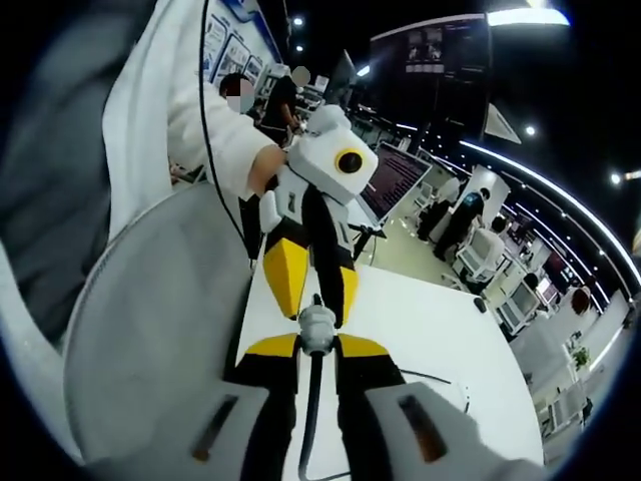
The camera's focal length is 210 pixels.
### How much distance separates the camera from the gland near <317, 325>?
about 119 mm

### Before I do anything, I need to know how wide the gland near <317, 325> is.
about 21 mm

